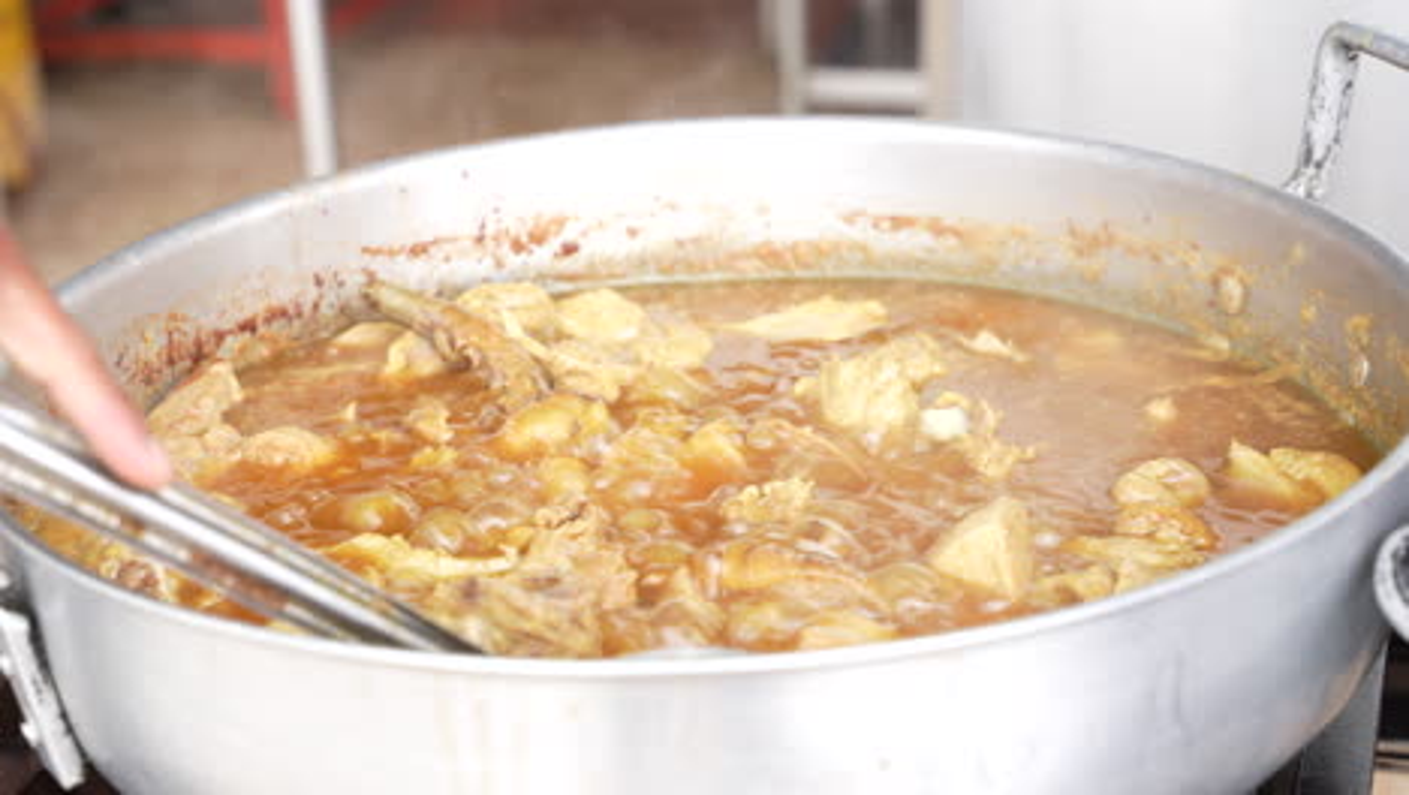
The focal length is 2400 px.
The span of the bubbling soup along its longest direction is 430 mm.
